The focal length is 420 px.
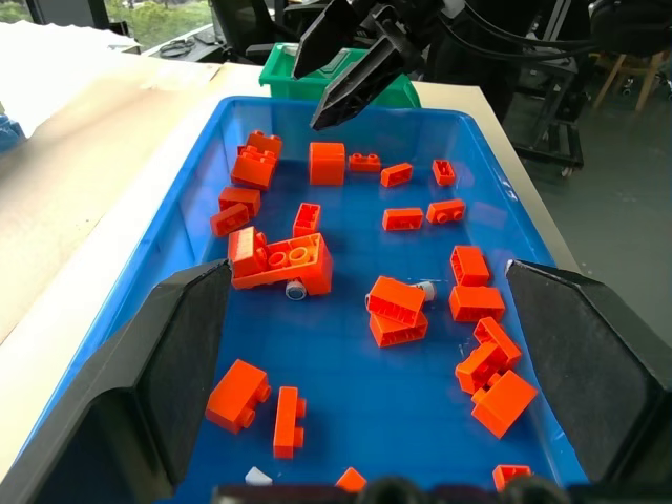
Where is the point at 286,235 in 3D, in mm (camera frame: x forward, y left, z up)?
(323, 39, 15)

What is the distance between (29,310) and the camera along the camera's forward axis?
26.3 cm

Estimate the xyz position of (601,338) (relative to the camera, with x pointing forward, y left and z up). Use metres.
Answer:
(0.067, -0.043, -0.014)

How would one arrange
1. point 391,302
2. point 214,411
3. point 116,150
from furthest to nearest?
point 116,150 > point 391,302 > point 214,411

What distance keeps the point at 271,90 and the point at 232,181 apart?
0.341 feet

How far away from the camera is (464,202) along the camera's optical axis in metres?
0.352

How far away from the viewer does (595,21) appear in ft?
0.840

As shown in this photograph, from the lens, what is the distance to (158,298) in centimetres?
7.3

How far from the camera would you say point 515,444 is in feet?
0.683

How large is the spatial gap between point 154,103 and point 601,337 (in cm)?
56.3

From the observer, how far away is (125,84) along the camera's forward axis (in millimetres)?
554

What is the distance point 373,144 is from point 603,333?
358 mm

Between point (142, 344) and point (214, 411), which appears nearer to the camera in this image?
point (142, 344)

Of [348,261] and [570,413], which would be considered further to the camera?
[348,261]

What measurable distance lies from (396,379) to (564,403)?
0.539 ft

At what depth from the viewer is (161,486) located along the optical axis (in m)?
0.066

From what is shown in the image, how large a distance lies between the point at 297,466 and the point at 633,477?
16.1 cm

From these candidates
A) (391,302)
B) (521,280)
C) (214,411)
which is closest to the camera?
(521,280)

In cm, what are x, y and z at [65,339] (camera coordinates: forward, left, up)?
(24.9, 16.5, -5.1)

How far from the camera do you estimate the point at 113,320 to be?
182 mm

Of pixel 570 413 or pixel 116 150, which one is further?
pixel 116 150

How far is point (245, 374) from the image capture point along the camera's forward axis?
213 millimetres

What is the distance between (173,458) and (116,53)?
62.6 centimetres
